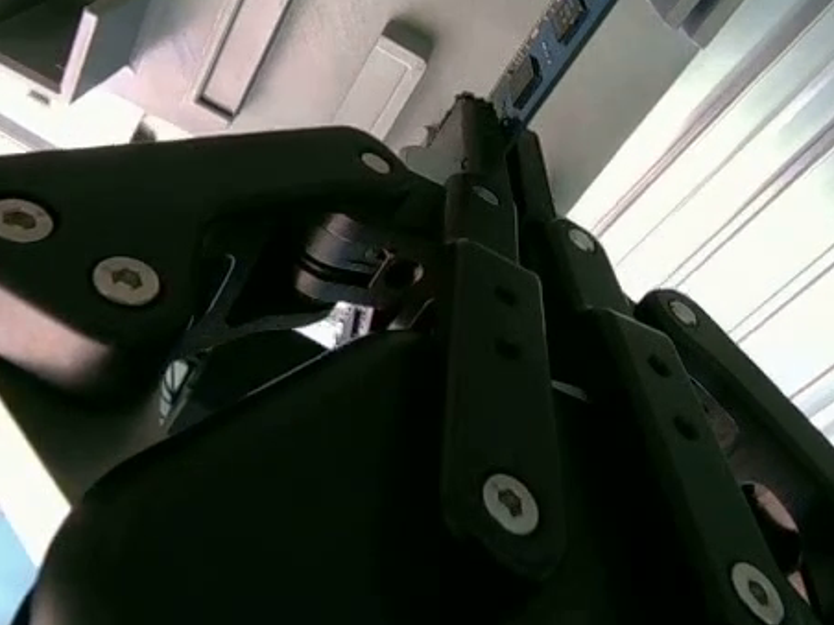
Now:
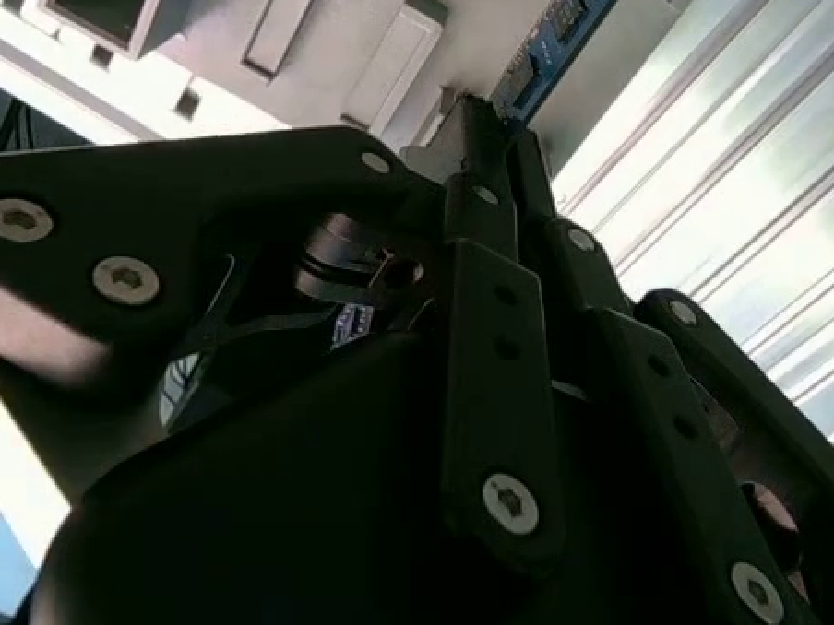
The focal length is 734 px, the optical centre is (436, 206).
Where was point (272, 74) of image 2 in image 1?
[232, 114]
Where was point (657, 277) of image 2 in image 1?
hidden
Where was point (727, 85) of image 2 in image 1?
[753, 124]
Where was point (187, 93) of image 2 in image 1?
[141, 129]
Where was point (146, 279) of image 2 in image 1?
on the gripper
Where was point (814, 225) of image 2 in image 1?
out of view
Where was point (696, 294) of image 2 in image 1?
hidden
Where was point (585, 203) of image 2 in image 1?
hidden
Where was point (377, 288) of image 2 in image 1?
moved
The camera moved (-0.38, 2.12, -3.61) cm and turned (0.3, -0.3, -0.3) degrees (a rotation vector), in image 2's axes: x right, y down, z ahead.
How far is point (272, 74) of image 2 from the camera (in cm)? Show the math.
Same point in image 1: (232, 114)
Lens distortion: small
With the camera's turn undone = (232, 114) rotated by (-0.3, 0.3, 0.3) degrees = (237, 117)
Shift in y = 117 - 74 = 43 px
Pixels from centre = 117 - 206 = -89 px
Depth = (focal length * move down - pixels from centre * move ahead) / shift = (734 * 2.12 - (-89) * (-3.61)) / 43 = (1556.08 - 321.29) / 43 = 1234.79 / 43 = 28.7 cm
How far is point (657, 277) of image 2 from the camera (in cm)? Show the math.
Same point in image 1: hidden, so can't triangulate
Depth ~ 33.3 cm
